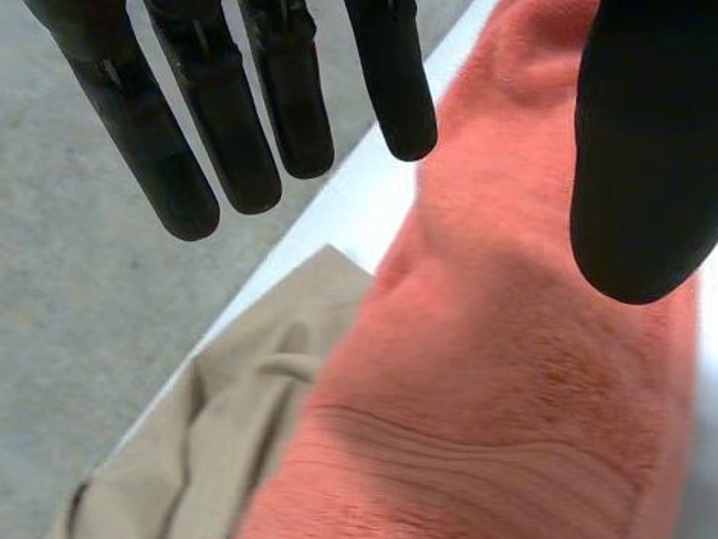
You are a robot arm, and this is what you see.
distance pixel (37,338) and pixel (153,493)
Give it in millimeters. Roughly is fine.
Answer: 332mm
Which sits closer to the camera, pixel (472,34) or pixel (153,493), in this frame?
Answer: Pixel (153,493)
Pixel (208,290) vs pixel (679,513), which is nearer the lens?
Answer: Pixel (679,513)
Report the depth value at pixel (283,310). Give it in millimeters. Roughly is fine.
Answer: 401mm
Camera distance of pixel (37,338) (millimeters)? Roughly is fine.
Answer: 574mm
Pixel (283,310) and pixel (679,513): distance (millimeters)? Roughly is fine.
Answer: 287mm
